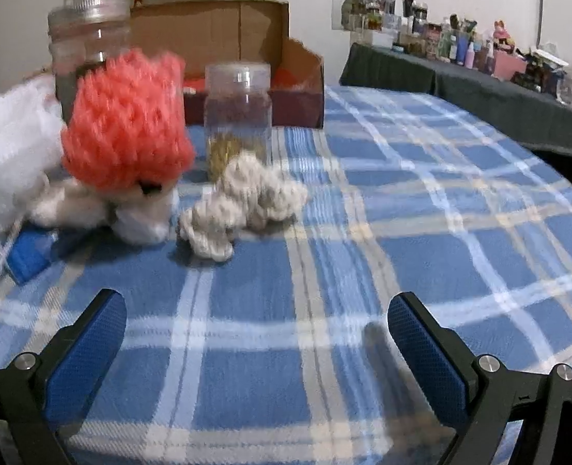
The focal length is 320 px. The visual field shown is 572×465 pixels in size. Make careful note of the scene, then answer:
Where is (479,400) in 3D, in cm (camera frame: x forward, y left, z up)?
(5.9, -4.7, -4.1)

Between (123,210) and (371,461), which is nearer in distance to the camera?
(371,461)

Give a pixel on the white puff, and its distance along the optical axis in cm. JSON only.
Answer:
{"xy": [0, 163], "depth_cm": 9.9}

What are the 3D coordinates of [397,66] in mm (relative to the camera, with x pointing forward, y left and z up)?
(849, -356, 498)

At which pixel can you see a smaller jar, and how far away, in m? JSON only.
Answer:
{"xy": [238, 114], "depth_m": 0.175}

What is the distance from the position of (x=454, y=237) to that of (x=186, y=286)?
151mm

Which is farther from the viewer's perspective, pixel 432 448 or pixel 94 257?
pixel 94 257

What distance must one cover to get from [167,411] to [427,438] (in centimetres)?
8.3

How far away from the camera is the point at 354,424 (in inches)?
3.39

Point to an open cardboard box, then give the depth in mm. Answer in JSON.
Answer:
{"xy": [237, 28], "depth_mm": 433}

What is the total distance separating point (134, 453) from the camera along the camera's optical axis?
6.9 cm

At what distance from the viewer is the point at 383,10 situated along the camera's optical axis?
1.110 metres

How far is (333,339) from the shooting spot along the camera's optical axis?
0.384 feet

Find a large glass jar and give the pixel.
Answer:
(90, 39)

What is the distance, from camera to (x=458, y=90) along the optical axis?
69.1 cm

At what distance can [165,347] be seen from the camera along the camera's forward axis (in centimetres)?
10.7

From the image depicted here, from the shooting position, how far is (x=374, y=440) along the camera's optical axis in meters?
0.081

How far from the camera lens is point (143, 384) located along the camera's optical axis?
9.3 cm

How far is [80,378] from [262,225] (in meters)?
0.116

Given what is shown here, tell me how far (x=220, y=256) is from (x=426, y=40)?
128.7 cm

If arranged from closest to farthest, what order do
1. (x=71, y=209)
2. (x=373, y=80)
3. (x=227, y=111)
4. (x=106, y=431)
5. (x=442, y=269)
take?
1. (x=106, y=431)
2. (x=71, y=209)
3. (x=442, y=269)
4. (x=227, y=111)
5. (x=373, y=80)
